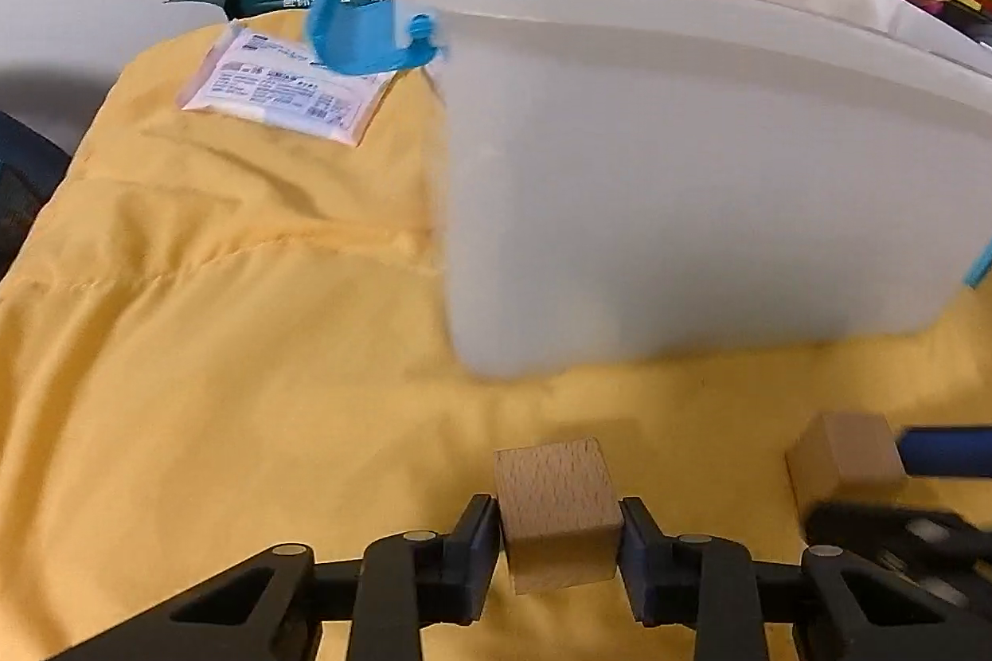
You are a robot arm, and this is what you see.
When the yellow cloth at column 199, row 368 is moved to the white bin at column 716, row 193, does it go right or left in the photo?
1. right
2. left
1
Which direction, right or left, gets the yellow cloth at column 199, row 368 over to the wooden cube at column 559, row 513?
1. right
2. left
1
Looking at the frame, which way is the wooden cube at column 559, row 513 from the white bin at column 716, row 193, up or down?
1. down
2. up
1
